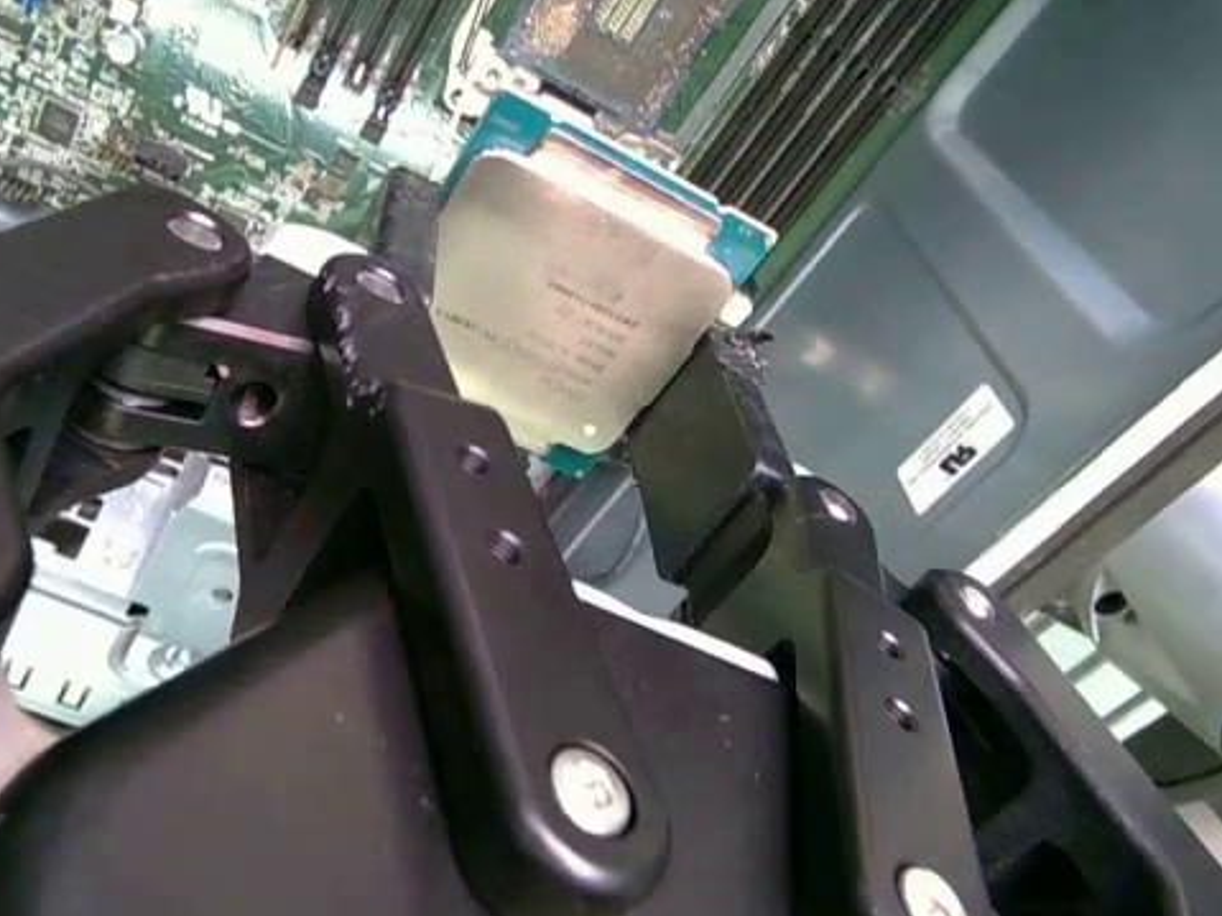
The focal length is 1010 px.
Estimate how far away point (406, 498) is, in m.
0.080
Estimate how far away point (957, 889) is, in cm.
7.0
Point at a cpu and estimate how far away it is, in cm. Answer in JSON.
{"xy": [577, 299], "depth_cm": 15.0}
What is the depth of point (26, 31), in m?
0.289
